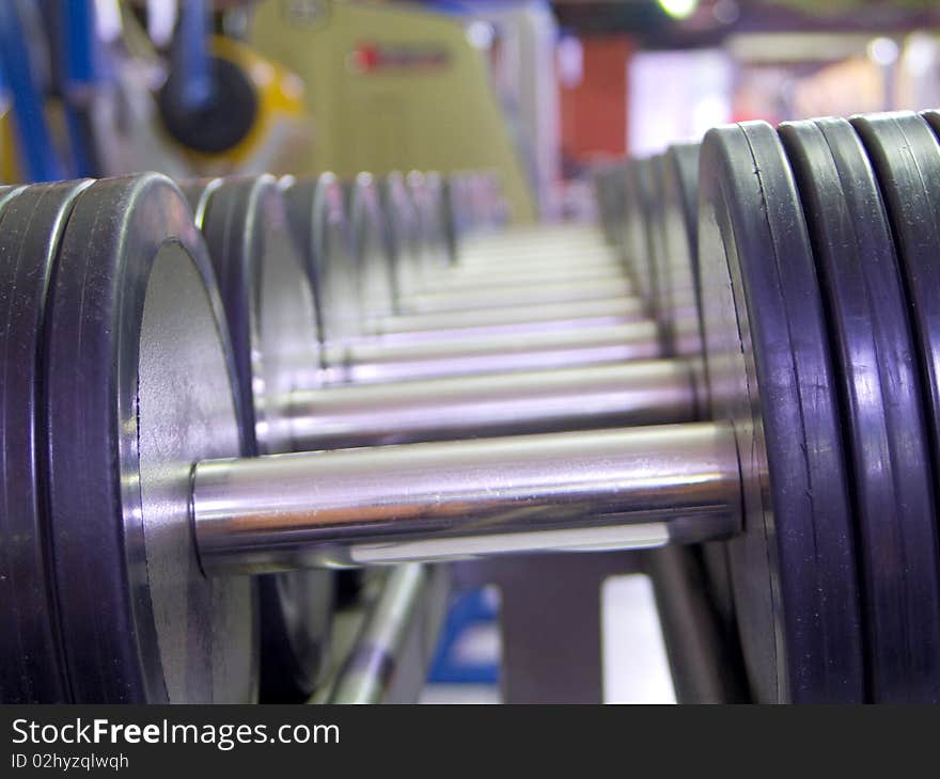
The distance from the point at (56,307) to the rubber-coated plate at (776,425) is 15.9 centimeters.
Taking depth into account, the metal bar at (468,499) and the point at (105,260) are 10.5 centimeters apart.
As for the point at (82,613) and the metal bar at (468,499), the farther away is the metal bar at (468,499).
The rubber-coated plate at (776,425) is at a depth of 31.2 centimeters.
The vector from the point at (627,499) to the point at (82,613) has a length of 13.3 centimeters.
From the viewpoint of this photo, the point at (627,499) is 35.8 centimeters away.
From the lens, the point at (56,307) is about 31.7 centimeters away.
